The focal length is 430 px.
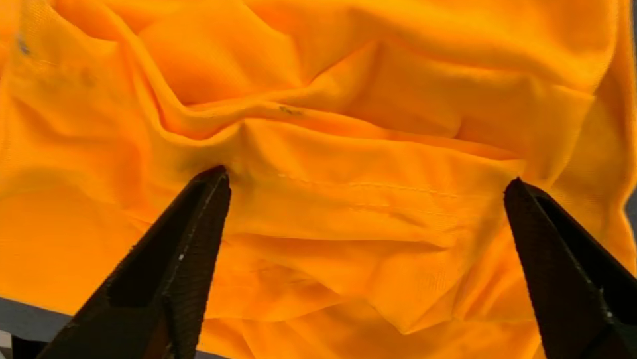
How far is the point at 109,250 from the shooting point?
0.168 metres

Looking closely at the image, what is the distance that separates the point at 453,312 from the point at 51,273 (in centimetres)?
16.0

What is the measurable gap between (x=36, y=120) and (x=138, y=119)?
30 mm

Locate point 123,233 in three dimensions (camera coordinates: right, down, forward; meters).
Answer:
(-0.074, 0.021, 0.163)

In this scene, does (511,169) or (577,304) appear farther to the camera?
(511,169)

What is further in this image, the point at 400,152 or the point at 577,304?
the point at 400,152

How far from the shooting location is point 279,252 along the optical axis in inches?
5.54

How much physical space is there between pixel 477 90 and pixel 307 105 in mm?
46

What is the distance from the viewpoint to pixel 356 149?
0.119 metres

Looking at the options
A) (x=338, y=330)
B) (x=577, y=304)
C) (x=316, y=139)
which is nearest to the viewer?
(x=577, y=304)

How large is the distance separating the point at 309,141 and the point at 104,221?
0.303 feet

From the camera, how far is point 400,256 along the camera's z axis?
0.135m

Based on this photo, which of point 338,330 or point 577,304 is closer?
point 577,304

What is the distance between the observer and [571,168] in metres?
0.133

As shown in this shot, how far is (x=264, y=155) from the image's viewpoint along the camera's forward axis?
117 millimetres

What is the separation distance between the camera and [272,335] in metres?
0.170

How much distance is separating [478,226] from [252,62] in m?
0.082

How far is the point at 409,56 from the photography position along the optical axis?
11.4cm

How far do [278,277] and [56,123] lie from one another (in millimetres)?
84

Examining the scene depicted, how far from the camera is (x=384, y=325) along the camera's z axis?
0.535ft

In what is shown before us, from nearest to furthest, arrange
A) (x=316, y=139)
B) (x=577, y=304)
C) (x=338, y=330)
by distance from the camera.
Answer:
(x=577, y=304) → (x=316, y=139) → (x=338, y=330)

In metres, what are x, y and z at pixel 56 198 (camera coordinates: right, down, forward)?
(-0.097, 0.007, 0.160)

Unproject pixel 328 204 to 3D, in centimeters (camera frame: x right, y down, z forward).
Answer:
(0.3, 0.7, 12.3)
